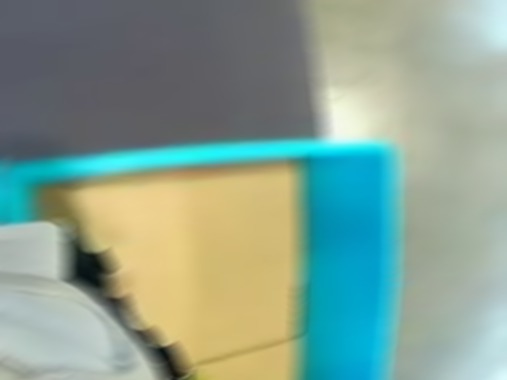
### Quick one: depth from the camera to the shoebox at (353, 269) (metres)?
About 0.387 metres from the camera.

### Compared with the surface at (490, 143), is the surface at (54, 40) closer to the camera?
Yes.

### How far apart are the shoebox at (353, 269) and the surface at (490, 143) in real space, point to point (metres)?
2.190 metres or so.

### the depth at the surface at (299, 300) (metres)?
Estimated at 0.466 metres.

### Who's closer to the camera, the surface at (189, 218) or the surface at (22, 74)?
The surface at (22, 74), by the look of it.

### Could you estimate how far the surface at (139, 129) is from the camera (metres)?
Around 0.372 metres.

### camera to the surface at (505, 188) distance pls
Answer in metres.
Approximately 2.253 metres.

